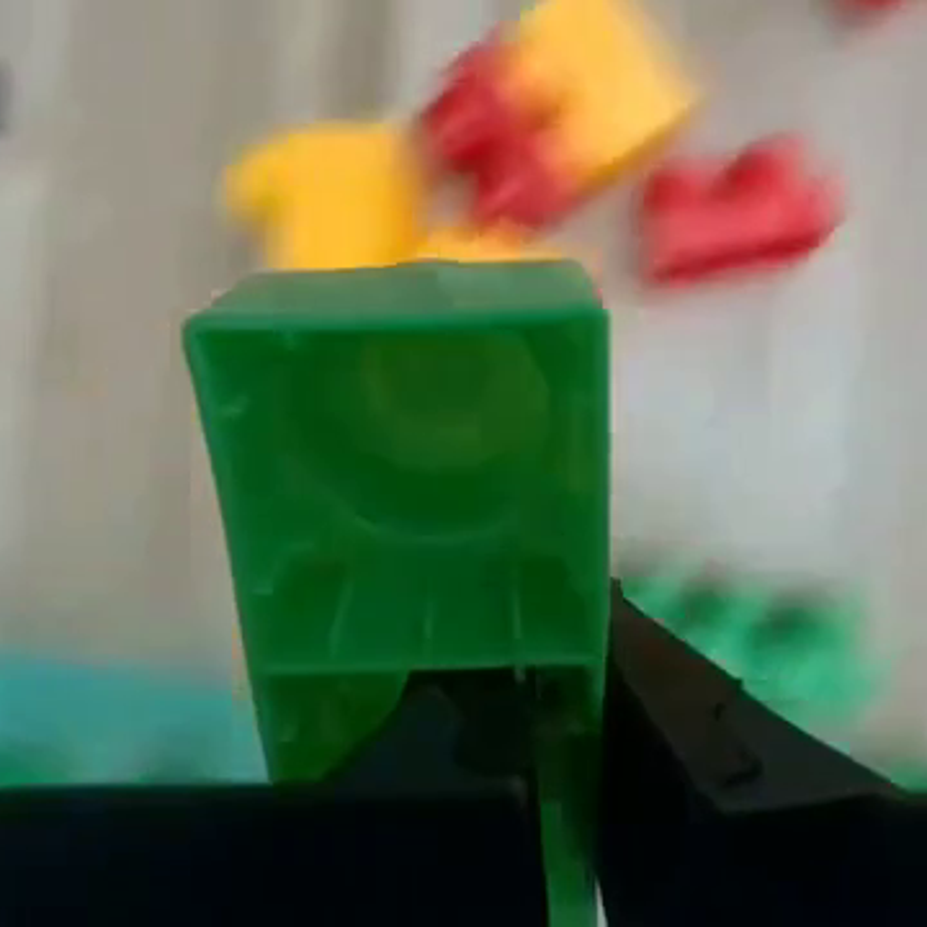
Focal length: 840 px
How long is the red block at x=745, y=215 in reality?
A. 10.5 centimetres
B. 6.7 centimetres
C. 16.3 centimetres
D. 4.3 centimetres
B
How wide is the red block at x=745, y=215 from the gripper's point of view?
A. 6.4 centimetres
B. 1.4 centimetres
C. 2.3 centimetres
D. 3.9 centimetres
D
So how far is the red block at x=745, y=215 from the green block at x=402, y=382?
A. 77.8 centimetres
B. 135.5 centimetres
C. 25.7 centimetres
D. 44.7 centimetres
C
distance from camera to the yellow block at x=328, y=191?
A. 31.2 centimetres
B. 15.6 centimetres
A
